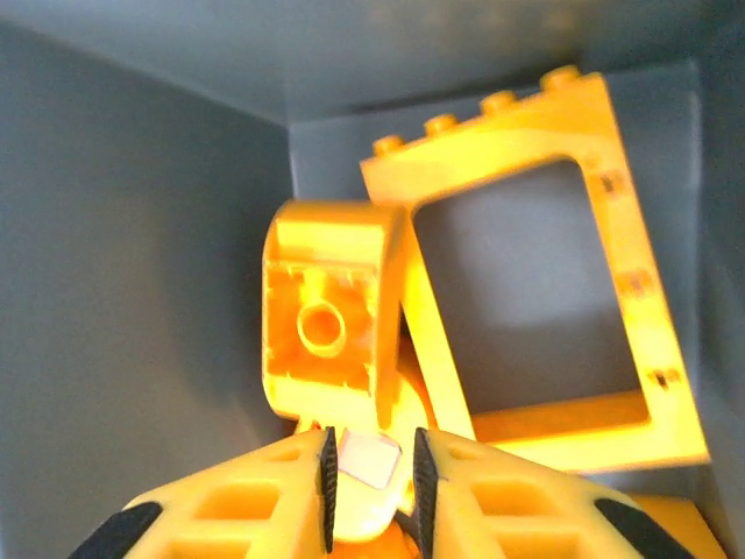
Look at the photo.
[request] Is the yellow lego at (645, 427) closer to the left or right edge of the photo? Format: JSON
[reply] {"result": "right"}
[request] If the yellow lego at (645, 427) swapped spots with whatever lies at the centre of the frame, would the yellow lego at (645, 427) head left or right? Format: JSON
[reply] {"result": "left"}
